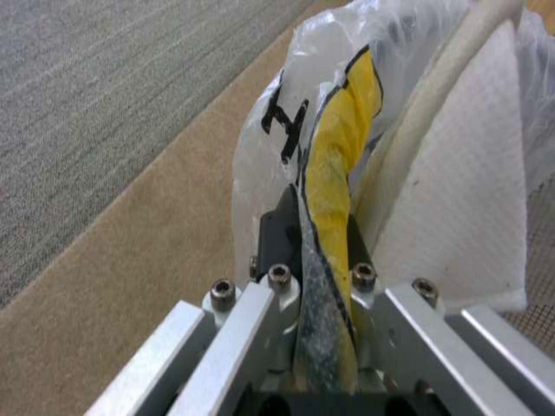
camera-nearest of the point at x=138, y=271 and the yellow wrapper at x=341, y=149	the yellow wrapper at x=341, y=149
